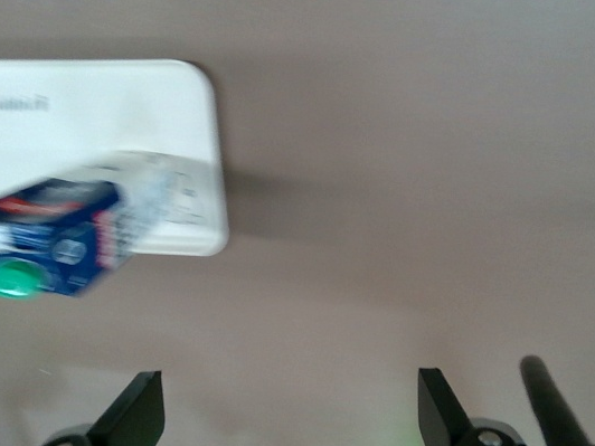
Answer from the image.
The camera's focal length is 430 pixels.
Give the 3D distance separating the milk at pixel column 54, row 237 and the point at column 510, row 93. (Unit: centimetres) Roughly is fine. Use a full sentence. A straight line from the milk at pixel column 54, row 237 to the point at column 510, row 93 would be 41 cm long.
How far from the camera would you say the point at column 510, row 93 is (centimetres)? Roughly is fine. Use a full sentence. The point at column 510, row 93 appears at a camera distance of 40 cm.
How far off is the milk at pixel column 54, row 237 from whoever took this picture (centimetres)? Roughly is fine. Use a full sentence. From the viewpoint of this photo, the milk at pixel column 54, row 237 is 30 cm away.
i need the depth for the point at column 494, row 400
(Unit: centimetres) Roughly is fine. Use a full sentence. By my estimate, the point at column 494, row 400 is 57 cm from the camera.
For this image, determine the depth of the point at column 76, row 368. (Unit: centimetres) Roughly is fine. Use a full sentence. In this image, the depth of the point at column 76, row 368 is roughly 67 cm.
How far is the point at column 372, row 261 from where the picture was taken (centimetres)? Roughly is fine. Use a full sentence. From the lens, the point at column 372, row 261 is about 51 cm away.
How far would I have to move to get from the point at column 264, row 69 to the point at column 494, row 400 in a straight line (centimetres)? Roughly is fine. Use a full sentence. The Euclidean distance from the point at column 264, row 69 to the point at column 494, row 400 measures 51 cm.
